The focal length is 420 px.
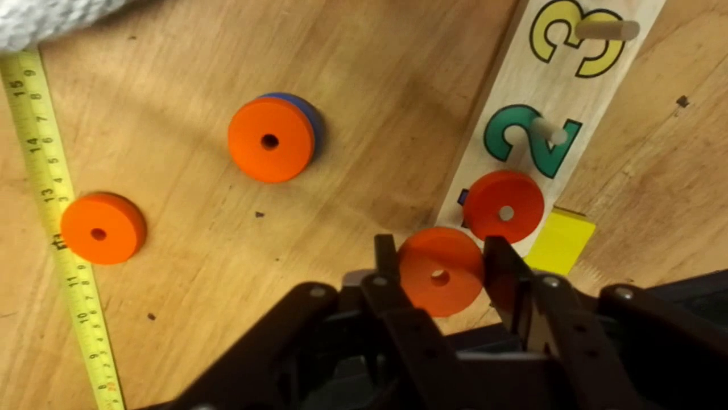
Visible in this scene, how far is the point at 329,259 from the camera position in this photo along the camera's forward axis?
22.8 centimetres

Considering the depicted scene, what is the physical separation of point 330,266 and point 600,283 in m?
0.156

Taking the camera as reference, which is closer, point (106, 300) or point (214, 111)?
point (214, 111)

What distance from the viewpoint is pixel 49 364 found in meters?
0.250

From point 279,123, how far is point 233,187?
0.166 feet

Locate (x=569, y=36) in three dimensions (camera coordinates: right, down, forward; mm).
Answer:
(84, -71, 173)

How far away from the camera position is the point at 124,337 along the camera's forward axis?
0.244 m

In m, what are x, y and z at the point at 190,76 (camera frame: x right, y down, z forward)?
(-0.078, -0.058, 0.185)

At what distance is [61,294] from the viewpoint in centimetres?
22.9

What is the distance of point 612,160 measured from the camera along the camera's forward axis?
0.211 m

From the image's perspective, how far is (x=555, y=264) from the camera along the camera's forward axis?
225 mm

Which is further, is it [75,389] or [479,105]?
[75,389]

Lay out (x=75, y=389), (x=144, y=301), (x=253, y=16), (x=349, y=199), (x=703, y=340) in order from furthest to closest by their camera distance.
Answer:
(x=75, y=389)
(x=144, y=301)
(x=349, y=199)
(x=253, y=16)
(x=703, y=340)

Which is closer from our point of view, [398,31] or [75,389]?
[398,31]

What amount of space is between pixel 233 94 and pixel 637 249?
229 mm

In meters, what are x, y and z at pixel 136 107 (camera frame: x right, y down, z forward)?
(-0.104, -0.045, 0.189)

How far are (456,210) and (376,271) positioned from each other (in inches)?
3.40

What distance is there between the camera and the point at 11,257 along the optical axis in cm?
21.9

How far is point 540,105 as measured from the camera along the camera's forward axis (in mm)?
185

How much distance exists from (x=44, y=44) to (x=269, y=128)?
0.334ft

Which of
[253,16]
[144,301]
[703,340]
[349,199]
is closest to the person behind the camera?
[703,340]

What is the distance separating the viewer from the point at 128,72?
0.183 metres

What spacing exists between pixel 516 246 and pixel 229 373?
0.165 metres
